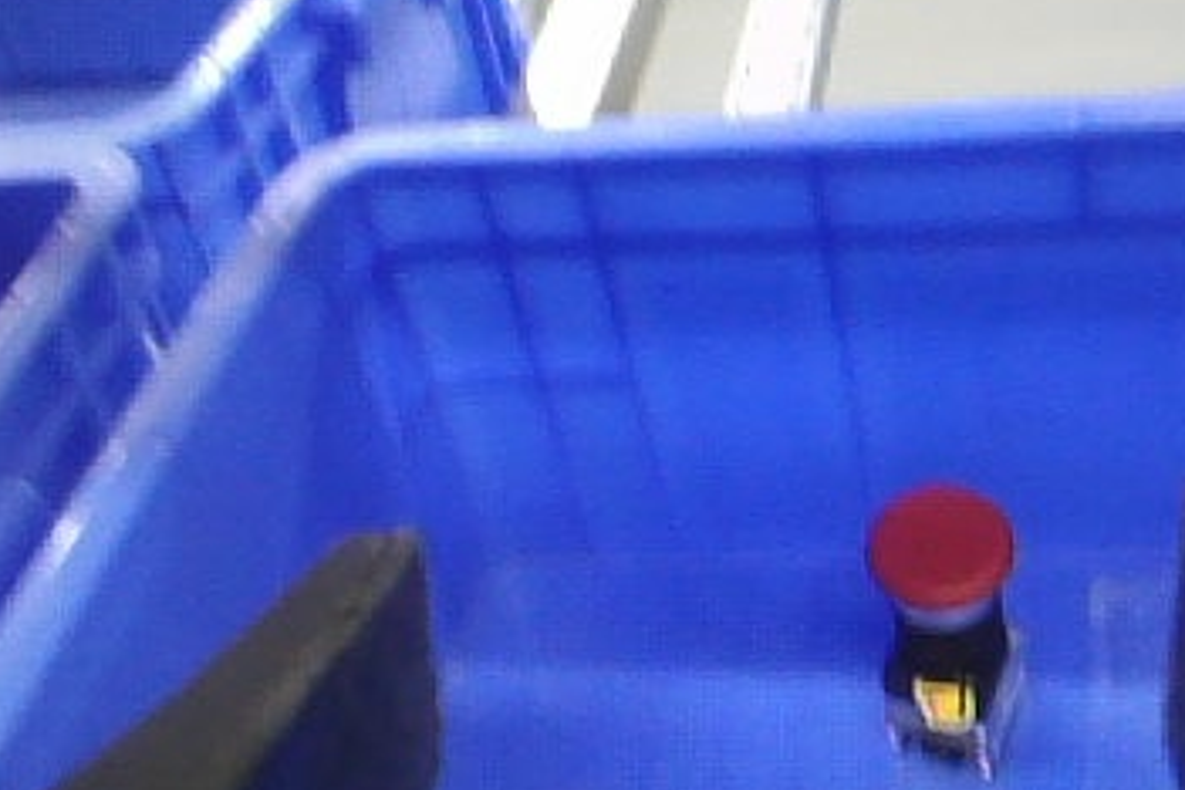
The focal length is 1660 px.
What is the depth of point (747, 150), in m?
0.440
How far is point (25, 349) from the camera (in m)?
0.408
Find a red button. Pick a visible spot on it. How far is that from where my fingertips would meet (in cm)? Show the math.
Where the fingertips would meet: pixel (809, 637), depth: about 11.7 cm
Red button: pixel (946, 541), depth: about 43.0 cm
Forward = object depth - fingertip depth = 43.0 - 11.7 = 31.3 cm
Right of the fingertips: about 4.4 cm
Down from the fingertips: about 6.1 cm
Straight-line distance = sqrt(forward^2 + right^2 + down^2) = sqrt(31.3^2 + 4.4^2 + 6.1^2) = 32.2 cm
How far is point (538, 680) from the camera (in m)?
0.504
